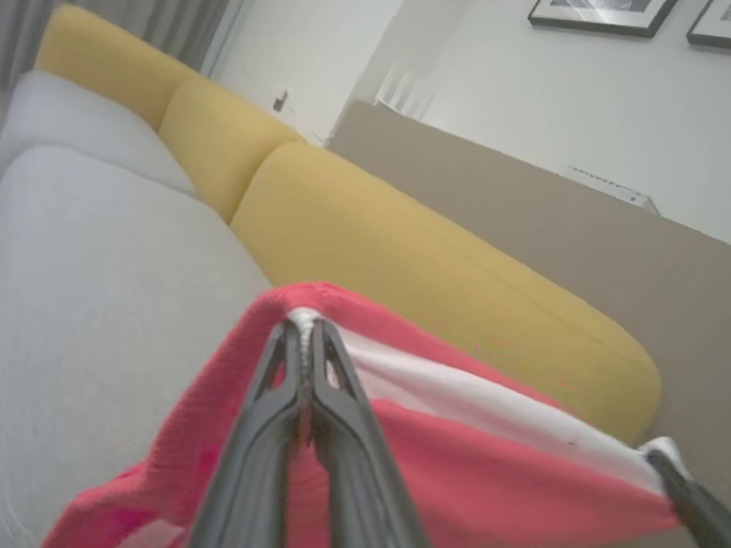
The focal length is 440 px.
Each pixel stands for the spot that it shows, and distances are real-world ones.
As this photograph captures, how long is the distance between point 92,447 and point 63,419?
4.2 centimetres

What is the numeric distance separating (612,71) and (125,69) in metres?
1.990

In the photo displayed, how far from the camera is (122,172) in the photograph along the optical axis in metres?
1.065

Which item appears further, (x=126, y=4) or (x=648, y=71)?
(x=126, y=4)

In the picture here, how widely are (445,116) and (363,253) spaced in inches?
38.56

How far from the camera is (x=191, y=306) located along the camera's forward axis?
0.650 meters

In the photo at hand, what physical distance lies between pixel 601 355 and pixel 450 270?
0.264 m

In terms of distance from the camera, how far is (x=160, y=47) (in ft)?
9.005

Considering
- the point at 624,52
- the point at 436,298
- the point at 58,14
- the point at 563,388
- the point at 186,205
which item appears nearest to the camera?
the point at 563,388

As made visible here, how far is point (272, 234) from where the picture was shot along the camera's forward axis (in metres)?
1.194

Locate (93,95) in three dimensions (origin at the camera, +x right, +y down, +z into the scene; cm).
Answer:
(-116.9, -77.8, 175.5)

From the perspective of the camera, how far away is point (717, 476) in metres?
0.712

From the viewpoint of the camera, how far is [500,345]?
0.685 meters

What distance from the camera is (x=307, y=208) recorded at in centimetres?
112.7

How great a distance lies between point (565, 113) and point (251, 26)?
6.257ft

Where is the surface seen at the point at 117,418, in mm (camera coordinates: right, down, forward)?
(-243, 142, 389)

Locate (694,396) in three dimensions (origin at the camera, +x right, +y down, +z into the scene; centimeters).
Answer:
(53.4, 20.1, 76.2)

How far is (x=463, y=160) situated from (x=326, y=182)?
0.383 meters

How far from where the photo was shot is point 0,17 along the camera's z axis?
220.9cm

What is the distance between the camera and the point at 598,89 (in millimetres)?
1345

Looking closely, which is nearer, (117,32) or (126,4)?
(117,32)

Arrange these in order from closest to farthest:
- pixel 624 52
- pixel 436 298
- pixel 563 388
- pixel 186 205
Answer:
pixel 563 388
pixel 436 298
pixel 186 205
pixel 624 52

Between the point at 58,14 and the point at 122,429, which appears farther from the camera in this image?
the point at 58,14
